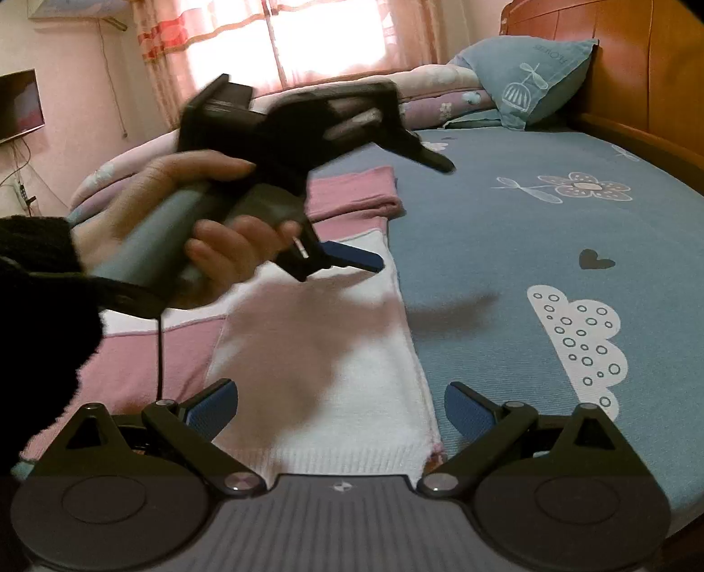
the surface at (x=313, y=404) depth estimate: 18 centimeters
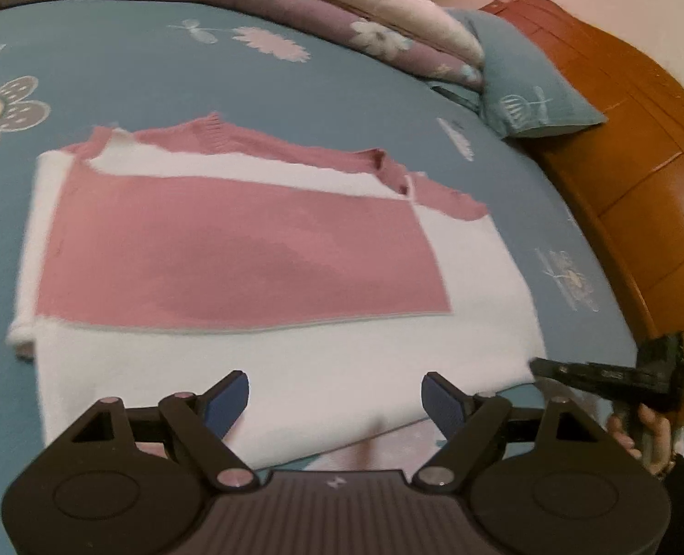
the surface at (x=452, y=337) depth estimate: 27 centimeters
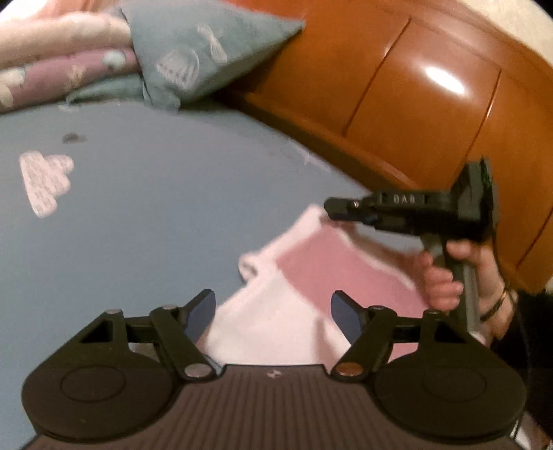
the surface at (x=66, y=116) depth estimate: 30 centimeters
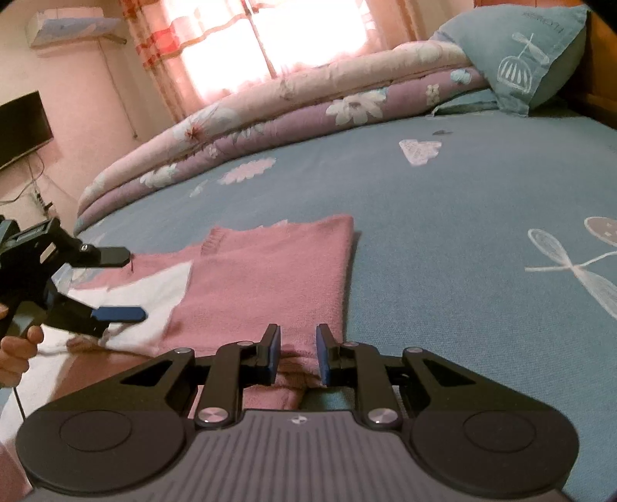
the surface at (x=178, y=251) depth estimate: 38 centimeters
